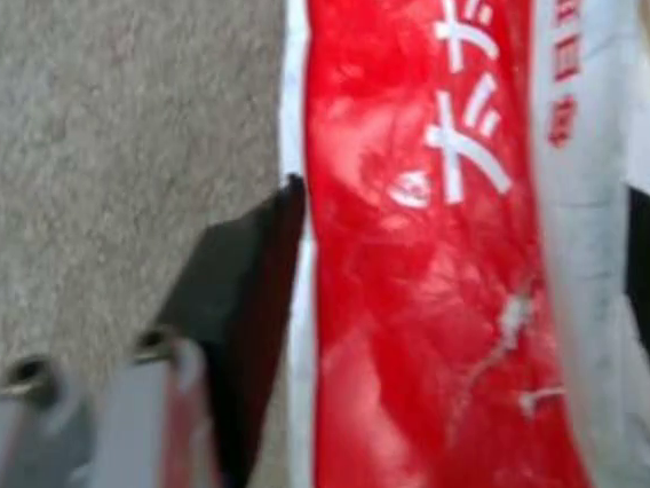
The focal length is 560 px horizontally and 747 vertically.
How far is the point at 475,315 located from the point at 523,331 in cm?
1.1

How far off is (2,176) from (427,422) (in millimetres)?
140

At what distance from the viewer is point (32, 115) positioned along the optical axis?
0.18 meters

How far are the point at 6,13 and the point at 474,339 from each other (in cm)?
16.2

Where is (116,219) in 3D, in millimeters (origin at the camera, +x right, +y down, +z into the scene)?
(-59, -6, 169)

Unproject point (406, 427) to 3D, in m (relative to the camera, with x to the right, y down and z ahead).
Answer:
(0.018, 0.030, 0.122)

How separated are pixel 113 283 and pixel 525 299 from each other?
0.12m

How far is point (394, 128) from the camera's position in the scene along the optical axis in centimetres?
12.9

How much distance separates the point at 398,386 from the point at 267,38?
84mm

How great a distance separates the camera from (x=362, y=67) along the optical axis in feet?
0.43

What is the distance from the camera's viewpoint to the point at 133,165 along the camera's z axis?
0.17 meters

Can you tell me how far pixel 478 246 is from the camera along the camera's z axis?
124mm

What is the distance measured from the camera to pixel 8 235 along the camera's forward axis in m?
0.18

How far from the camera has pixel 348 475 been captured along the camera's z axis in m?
0.12

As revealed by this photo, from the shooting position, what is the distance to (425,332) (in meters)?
0.12

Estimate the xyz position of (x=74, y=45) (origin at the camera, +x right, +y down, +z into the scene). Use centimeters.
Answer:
(-7.4, -4.5, 17.8)

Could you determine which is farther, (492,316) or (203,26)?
(203,26)

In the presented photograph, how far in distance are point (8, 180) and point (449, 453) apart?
0.472 ft

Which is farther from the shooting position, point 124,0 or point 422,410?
point 124,0

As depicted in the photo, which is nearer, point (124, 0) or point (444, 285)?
point (444, 285)

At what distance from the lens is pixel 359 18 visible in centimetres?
13.2
